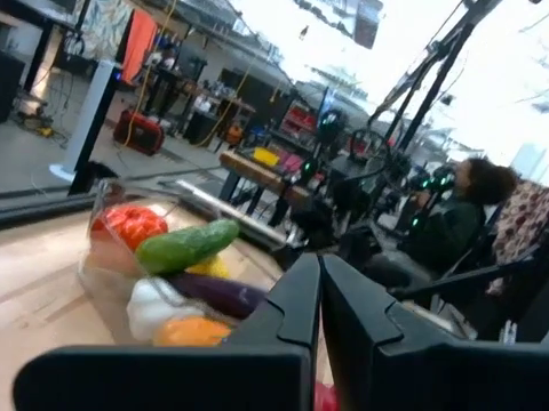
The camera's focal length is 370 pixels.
Checking the spot at pixel [156, 101] against the spot at pixel [31, 93], the one with less depth is the spot at pixel [31, 93].
The additional distance from the camera to the spot at pixel [247, 307], beyond the spot at pixel [316, 293], is 0.296 metres.
As far as I can tell, the spot at pixel [33, 249] is 0.426 metres from the camera.
The camera sees the spot at pixel [216, 265] at a depth of 0.461 metres.
Going straight from the spot at pixel [33, 249] to the spot at pixel [316, 293] covers 0.449 metres.
The depth at the spot at pixel [370, 97] is 4.507 metres.
A straight line from the spot at pixel [31, 93] to the spot at pixel [247, 307] would be 4.286 metres long.
The Euclidean distance from the spot at pixel [370, 97] to the spot at pixel [216, 265] measures 4.458 metres.
